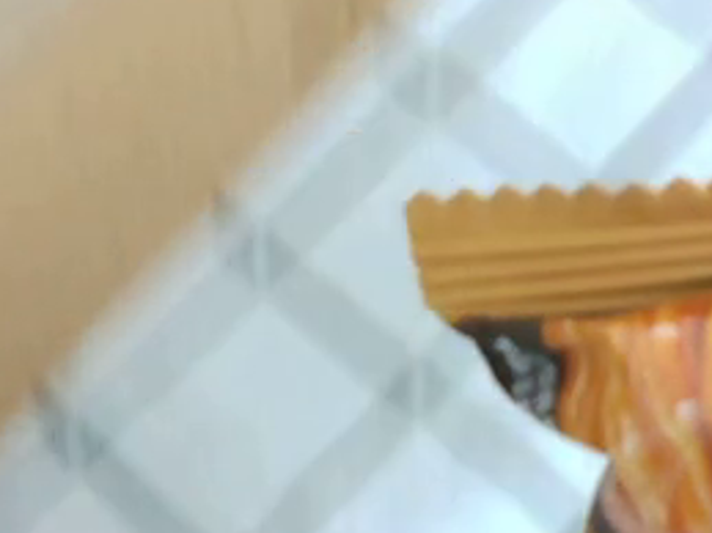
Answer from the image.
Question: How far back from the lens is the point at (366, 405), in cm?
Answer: Approximately 32 centimeters

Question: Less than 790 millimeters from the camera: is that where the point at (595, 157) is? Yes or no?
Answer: Yes

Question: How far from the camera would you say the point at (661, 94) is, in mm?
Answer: Approximately 348 millimeters

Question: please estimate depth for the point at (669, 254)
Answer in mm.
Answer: Approximately 109 millimeters

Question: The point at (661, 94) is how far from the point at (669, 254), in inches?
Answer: Approximately 10 inches

